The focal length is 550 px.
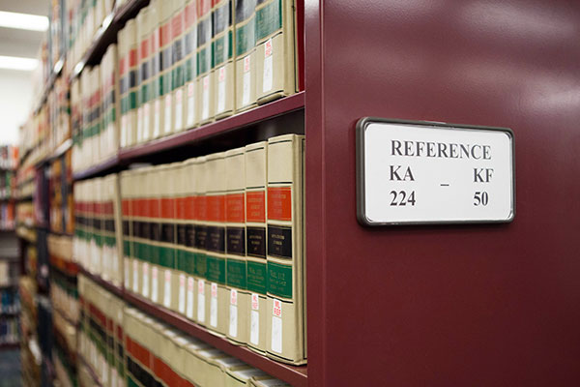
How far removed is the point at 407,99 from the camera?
0.77 metres

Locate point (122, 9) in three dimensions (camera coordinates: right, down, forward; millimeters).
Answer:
(-500, -549, 1647)

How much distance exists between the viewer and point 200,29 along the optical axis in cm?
118

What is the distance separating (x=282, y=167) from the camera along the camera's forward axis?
835 millimetres

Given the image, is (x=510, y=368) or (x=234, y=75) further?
(x=234, y=75)

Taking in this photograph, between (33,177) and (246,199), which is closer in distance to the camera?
(246,199)

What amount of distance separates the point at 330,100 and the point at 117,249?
1.24 metres

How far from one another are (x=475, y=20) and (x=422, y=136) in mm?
215

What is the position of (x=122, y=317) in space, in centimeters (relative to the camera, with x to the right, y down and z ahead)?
(-53, 39, 173)

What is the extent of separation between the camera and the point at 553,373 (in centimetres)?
90

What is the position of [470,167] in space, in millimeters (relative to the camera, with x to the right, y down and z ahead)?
(265, -38, 812)

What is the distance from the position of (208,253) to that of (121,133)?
746 millimetres

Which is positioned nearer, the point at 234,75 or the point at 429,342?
the point at 429,342

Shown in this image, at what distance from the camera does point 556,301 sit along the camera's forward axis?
904 mm

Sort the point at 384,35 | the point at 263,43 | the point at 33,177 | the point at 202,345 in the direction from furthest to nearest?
the point at 33,177 > the point at 202,345 > the point at 263,43 > the point at 384,35

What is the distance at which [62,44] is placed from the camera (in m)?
2.84

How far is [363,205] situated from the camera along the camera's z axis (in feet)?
2.37

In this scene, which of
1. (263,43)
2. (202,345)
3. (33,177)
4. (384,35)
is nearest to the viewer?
(384,35)

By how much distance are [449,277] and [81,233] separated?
76.8 inches

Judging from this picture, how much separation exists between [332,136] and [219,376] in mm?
578

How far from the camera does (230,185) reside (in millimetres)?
1050

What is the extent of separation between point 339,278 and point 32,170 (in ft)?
14.4

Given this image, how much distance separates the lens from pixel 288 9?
33.8 inches
